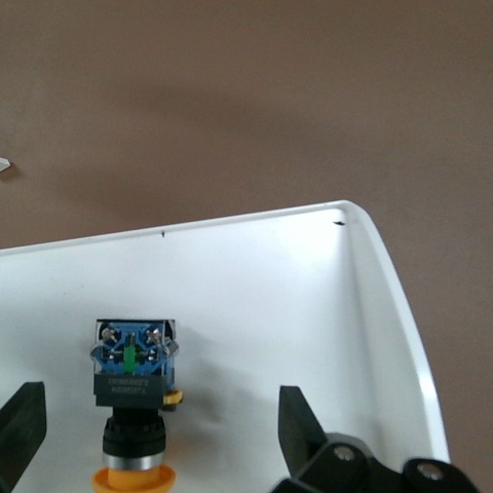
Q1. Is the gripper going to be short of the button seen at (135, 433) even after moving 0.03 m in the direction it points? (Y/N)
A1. N

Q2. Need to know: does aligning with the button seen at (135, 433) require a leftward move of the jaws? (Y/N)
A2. Y

